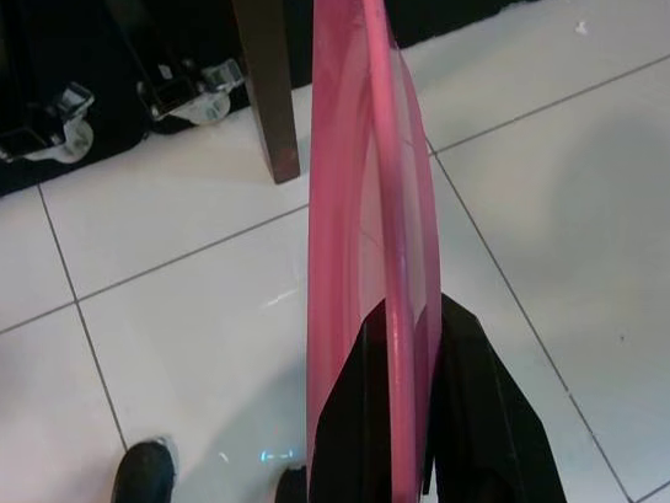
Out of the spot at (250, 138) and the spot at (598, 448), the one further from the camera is the spot at (250, 138).
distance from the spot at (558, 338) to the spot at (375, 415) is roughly 70.4 centimetres
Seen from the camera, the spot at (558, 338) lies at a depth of 69.2 centimetres.
